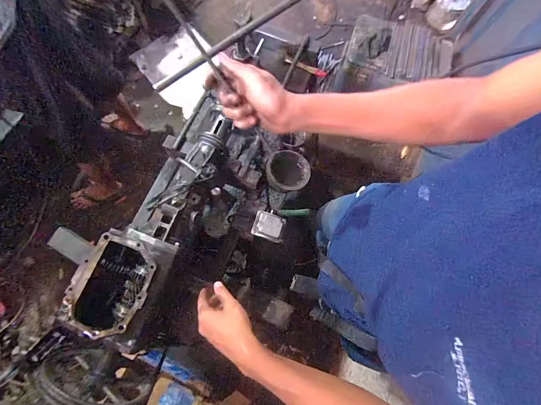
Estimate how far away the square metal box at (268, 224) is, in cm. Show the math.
Edges: (253, 222), (283, 232)
Real size ≈ 9.0 cm
Size in the image = √((283 - 253)² + (232 - 222)²) = 32 px
Focal length ≈ 280 px
Distance from the camera = focal length · real size / size in the image = 280 · 9.0 / 32 = 78.8 cm
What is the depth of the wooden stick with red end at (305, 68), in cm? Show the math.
Edges: (284, 59), (326, 75)
Real size ≈ 15.2 cm
Size in the image = √((326 - 284)² + (75 - 59)²) = 45 px
Distance from the camera = focal length · real size / size in the image = 280 · 15.2 / 45 = 94.6 cm
